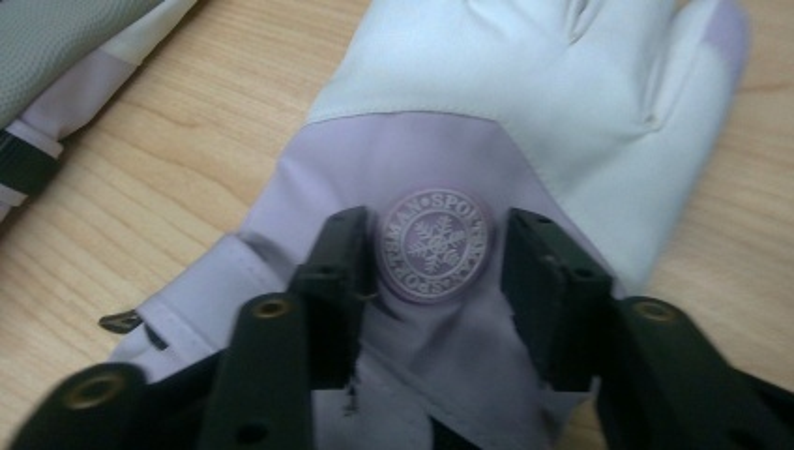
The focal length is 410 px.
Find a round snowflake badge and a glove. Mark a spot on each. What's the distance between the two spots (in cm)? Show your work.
Round snowflake badge: pixel (433, 239), depth ≈ 9.5 cm
Glove: pixel (538, 105), depth ≈ 9.8 cm
Gap in the image plane ≈ 4.1 cm
Depth gap = 9.8 − 9.5 = 0.3 cm
Total distance = √(gap in the image plane² + depth gap²) = √(4.1² + 0.3²) = 4.1 cm
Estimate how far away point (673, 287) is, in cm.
11.7
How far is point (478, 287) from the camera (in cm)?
9.7
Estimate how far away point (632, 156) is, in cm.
9.5
